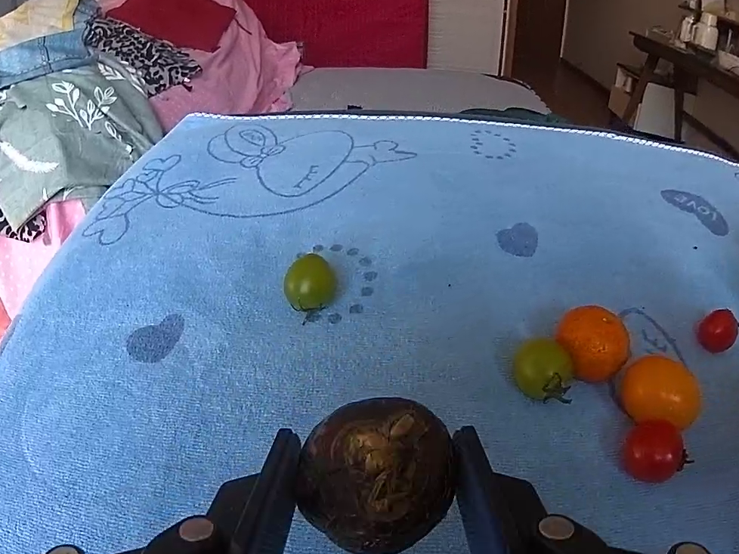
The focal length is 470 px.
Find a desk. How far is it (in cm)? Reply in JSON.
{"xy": [709, 69], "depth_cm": 138.0}
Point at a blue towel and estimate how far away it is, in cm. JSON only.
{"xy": [230, 397], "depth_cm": 20.9}
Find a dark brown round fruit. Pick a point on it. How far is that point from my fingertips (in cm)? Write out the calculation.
Where the fingertips would meet: pixel (375, 442), depth ≈ 13.1 cm
Dark brown round fruit: pixel (375, 475), depth ≈ 10.1 cm
Forward = object depth - fingertip depth = 10.1 - 13.1 = -3.0 cm
Right of the fingertips ≈ 0.0 cm
Down from the fingertips ≈ 0.0 cm
Distance = √(forward² + right² + down²) = √((-3.0)² + 0.0² + 0.0²) = 3.0 cm
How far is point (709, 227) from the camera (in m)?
0.332
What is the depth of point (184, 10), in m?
1.315
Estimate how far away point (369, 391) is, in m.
0.214
